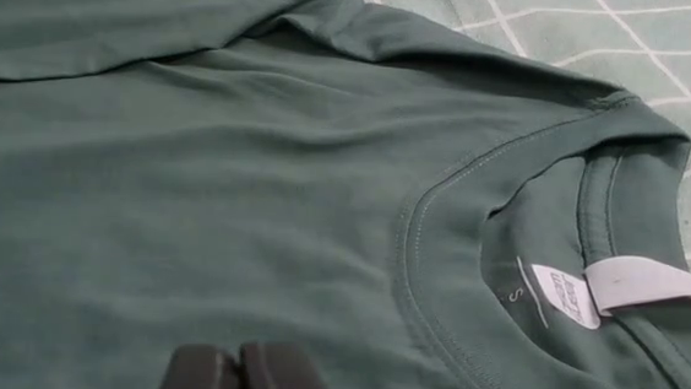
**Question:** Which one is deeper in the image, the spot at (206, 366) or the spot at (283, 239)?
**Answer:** spot at (283, 239)

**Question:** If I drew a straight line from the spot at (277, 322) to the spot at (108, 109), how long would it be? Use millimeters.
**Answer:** 144

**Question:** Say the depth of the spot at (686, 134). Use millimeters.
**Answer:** 430

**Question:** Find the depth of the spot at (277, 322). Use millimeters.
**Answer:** 349

